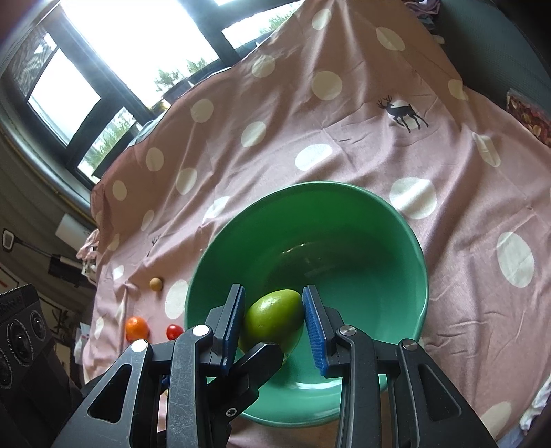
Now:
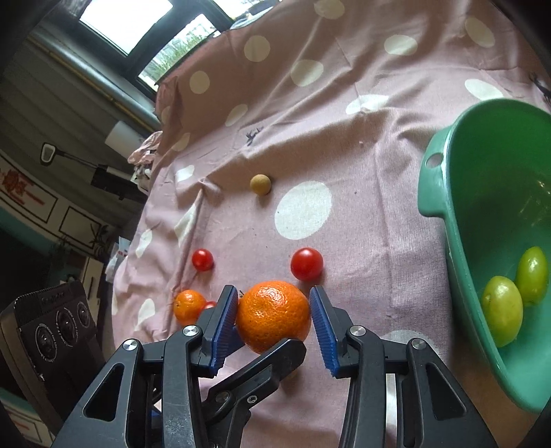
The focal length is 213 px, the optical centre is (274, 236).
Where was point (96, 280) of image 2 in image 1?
[66, 364]
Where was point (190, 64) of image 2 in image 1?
[111, 174]
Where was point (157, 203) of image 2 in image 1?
[103, 296]
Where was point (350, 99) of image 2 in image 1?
[209, 204]
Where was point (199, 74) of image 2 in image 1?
[118, 183]
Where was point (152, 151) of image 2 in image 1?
[94, 247]
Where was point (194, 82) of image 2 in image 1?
[116, 190]
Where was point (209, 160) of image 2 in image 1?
[132, 262]
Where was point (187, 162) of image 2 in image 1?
[119, 262]
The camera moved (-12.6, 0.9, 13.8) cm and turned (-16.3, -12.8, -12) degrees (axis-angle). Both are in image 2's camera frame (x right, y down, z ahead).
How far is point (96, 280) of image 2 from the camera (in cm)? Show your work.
In image 1: (66, 364)
Lens distortion: too large to triangulate
Depth ≈ 148.8 cm
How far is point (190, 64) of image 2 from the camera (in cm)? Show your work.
In image 1: (111, 174)
Lens distortion: too large to triangulate
Depth ≈ 40.7 cm
